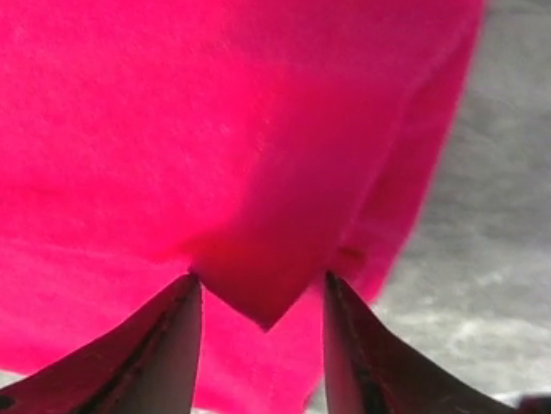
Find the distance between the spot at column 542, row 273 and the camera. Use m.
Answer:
0.150 m
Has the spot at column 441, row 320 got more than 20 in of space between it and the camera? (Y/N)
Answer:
N
